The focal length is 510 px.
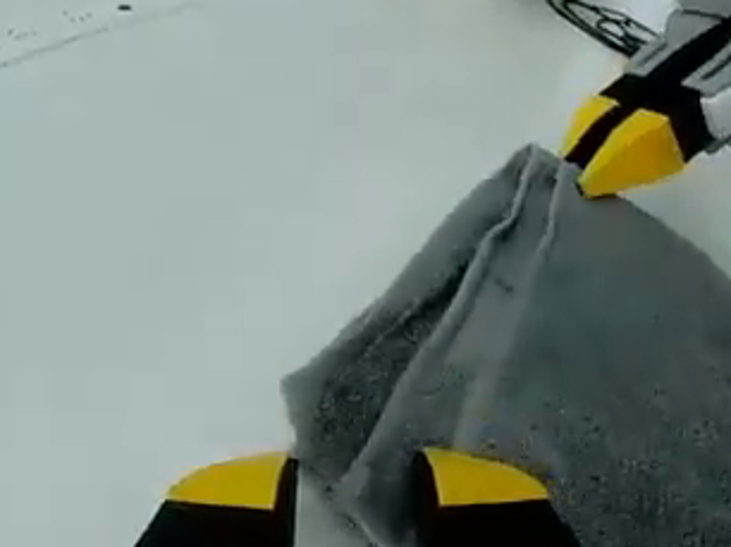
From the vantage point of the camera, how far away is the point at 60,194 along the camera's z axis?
18.0cm

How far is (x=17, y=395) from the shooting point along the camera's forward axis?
0.423 feet

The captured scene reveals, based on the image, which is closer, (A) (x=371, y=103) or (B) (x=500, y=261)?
(B) (x=500, y=261)

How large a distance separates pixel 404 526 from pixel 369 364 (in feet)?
0.154

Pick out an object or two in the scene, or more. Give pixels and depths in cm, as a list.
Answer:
- white table [60,242]: 16.7 cm

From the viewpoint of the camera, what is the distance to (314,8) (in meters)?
0.350

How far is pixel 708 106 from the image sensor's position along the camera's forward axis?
0.551 ft

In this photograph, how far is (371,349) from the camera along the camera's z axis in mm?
148

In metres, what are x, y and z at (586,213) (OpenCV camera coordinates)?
(0.092, -0.023, 0.195)

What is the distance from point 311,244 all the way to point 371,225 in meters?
0.030

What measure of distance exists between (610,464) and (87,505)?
149 millimetres

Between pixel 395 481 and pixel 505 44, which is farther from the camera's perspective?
pixel 505 44

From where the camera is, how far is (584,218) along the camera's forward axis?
19.4 cm

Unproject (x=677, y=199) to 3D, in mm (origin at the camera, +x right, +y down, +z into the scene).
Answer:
(229, -50, 319)

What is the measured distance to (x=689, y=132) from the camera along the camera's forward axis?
0.177 metres

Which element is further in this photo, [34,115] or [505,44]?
[505,44]

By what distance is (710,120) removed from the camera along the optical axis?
171 mm
